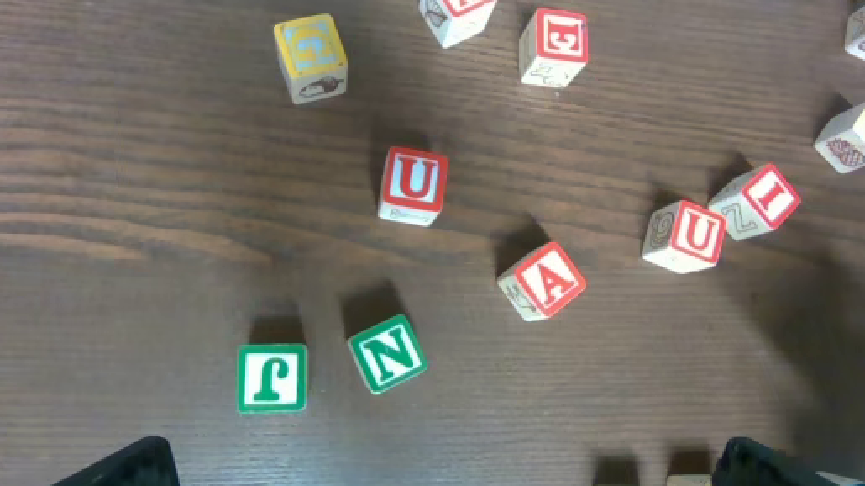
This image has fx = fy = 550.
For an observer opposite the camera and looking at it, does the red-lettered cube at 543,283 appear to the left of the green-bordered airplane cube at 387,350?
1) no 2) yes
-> 2) yes
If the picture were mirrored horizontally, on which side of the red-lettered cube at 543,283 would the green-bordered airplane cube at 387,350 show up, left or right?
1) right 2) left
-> 1) right
